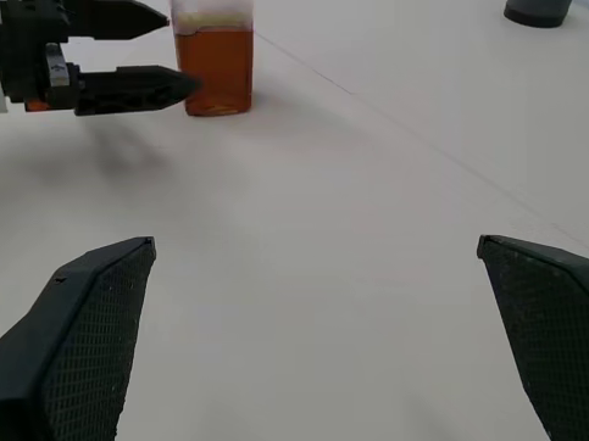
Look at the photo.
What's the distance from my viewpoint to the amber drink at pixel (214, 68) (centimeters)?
33.6
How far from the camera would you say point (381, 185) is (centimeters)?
30.6
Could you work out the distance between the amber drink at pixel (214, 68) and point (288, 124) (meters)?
0.067
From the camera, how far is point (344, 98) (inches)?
15.4
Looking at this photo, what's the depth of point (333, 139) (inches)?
13.6
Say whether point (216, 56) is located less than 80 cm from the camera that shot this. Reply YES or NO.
YES
